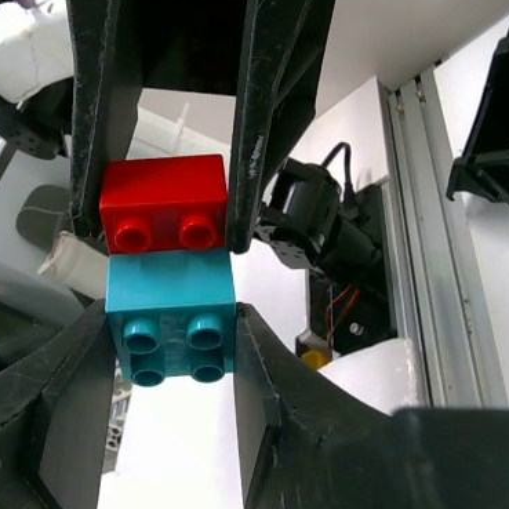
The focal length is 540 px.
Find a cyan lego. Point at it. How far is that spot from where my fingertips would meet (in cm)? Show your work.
Where the fingertips would meet: at (174, 312), depth: about 14.9 cm
Cyan lego: at (170, 305), depth: about 13.3 cm
Ahead = object depth - fingertip depth = 13.3 - 14.9 = -1.6 cm
Right of the fingertips: about 0.0 cm
Down from the fingertips: about -0.4 cm
Distance = sqrt(ahead^2 + right^2 + down^2) = sqrt((-1.6)^2 + 0.0^2 + (-0.4)^2) = 1.6 cm
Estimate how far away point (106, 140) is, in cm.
13.8
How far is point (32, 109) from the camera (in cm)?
47.0
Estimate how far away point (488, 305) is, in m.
0.442
